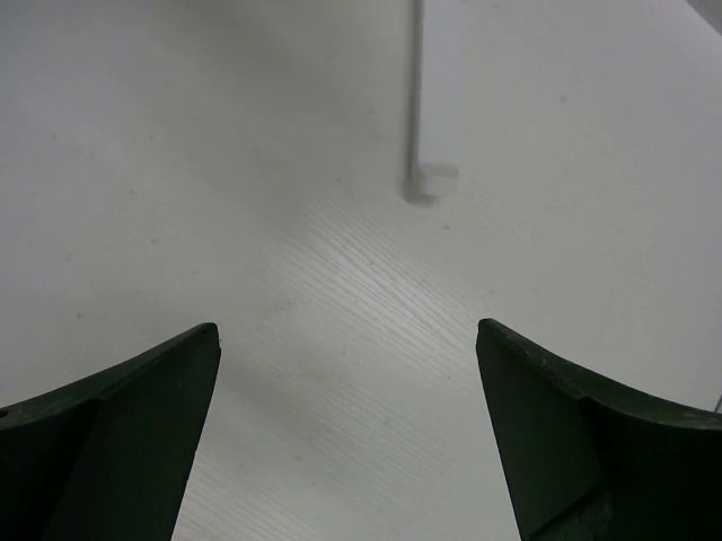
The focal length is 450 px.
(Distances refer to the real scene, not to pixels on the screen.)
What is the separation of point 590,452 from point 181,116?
306mm

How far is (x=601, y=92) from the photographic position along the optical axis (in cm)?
37.4

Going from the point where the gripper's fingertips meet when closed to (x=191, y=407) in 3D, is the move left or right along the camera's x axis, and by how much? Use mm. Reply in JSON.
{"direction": "left", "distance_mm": 43}

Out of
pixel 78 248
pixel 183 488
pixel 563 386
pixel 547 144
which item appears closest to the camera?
pixel 563 386

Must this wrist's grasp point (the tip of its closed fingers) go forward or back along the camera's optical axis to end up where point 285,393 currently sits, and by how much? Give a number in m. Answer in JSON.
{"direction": "forward", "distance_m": 0.148}

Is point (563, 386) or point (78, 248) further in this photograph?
point (78, 248)

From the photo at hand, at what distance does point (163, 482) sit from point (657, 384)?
39.0 centimetres

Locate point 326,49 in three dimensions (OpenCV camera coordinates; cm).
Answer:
(-2.7, -16.3, 32.2)

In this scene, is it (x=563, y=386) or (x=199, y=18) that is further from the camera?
(x=199, y=18)

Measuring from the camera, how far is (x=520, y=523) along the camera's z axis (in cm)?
11.0

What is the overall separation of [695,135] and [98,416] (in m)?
0.490

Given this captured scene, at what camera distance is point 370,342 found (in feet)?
1.026

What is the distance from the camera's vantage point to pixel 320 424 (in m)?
0.301

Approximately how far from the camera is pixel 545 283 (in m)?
0.347

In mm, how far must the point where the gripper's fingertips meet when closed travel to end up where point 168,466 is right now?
65

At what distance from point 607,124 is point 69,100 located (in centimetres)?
40.5

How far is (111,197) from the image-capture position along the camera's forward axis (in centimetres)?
28.3

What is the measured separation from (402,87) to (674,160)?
0.252m

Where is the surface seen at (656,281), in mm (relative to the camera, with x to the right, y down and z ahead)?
(247, 7, 372)

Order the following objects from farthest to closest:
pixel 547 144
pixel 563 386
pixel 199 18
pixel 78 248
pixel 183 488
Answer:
pixel 547 144, pixel 199 18, pixel 78 248, pixel 183 488, pixel 563 386

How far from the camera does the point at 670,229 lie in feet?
1.246

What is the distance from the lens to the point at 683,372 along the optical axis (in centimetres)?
37.1

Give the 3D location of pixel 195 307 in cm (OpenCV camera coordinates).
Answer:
(-10.9, 2.2, 28.9)

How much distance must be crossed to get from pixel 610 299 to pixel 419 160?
197 mm

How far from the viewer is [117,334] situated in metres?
0.278

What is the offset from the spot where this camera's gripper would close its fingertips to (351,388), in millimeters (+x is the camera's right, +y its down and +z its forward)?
(-3, 60, 158)
